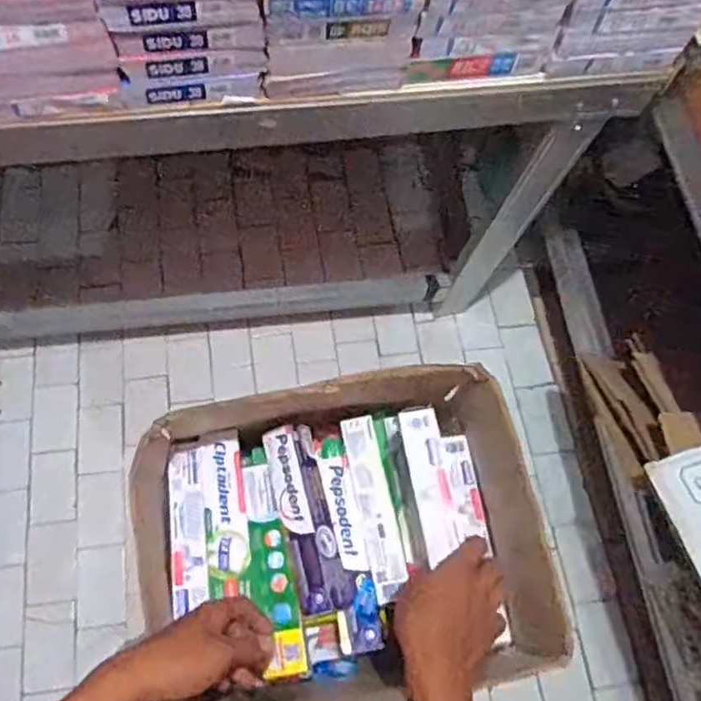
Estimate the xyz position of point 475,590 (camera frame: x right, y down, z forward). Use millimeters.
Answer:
(106, 209, 596)

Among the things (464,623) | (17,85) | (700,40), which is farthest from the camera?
(700,40)

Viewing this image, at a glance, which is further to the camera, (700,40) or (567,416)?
(567,416)

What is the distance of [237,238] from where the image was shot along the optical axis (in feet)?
5.03

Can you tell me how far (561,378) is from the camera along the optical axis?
58.29 inches

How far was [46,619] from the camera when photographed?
1221 millimetres

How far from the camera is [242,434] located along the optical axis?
76.3cm

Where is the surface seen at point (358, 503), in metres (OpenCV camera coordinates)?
(0.004, 0.170, 0.741)

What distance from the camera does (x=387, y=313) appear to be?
59.95 inches

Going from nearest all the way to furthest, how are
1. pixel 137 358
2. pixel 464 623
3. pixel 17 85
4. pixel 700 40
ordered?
pixel 464 623
pixel 17 85
pixel 700 40
pixel 137 358

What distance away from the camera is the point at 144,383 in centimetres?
140.4

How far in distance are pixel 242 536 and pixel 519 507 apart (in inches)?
11.31

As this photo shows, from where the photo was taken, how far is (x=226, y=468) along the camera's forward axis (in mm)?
728

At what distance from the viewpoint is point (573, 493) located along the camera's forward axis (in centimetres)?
141.1

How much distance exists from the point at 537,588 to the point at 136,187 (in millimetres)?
1269

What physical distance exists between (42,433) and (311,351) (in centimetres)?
61.9

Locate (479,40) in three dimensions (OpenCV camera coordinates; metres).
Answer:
(0.145, -0.357, 0.727)

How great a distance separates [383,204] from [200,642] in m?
1.21

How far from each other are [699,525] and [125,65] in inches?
35.24

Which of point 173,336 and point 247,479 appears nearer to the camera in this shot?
point 247,479

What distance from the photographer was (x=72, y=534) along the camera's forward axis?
126.6 cm

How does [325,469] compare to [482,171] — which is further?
[482,171]

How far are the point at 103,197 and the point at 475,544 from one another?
1251mm
